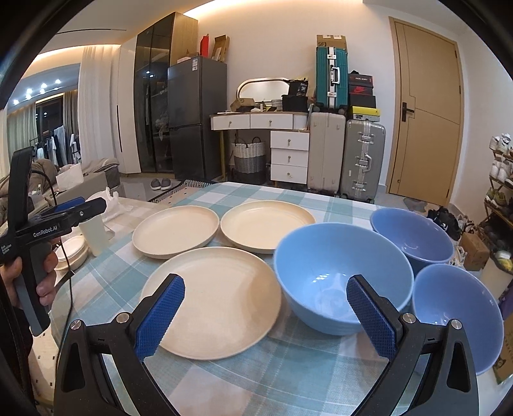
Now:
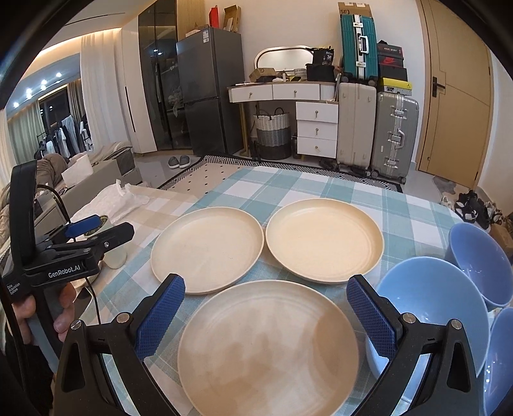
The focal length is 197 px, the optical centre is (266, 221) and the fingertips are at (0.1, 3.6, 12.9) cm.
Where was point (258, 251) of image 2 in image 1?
[213, 233]
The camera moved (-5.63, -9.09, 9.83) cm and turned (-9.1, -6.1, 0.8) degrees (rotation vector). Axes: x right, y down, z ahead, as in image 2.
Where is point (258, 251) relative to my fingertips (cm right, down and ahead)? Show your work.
In image 1: (213, 233)
Lens distortion: small
With the camera's turn undone = (213, 233) rotated by (9.1, 6.1, -0.8) degrees = (235, 202)
Parallax in y = 202 - 251 = -49 px
Pixels from centre = 202 - 221 = -19 px
Depth = (focal length · move down - pixels from centre · move ahead) / parallax = (197 · (-9.09) - (-19) · 9.83) / (-49) = (-1790.73 - (-186.77)) / (-49) = -1603.96 / (-49) = 32.7 cm
Right of the camera = (x - centre x) · depth / focal length = (258 - 266) · 32.7 / 197 = -1.3 cm
Down from the camera = (y - centre y) · depth / focal length = (251 - 221) · 32.7 / 197 = 5.0 cm
Offset = (right, down, depth) - fingertips = (-1.3, 5.0, 32.7) - (0.1, 3.6, 12.9) = (-1.4, 1.4, 19.8) cm
Between the fingers? no
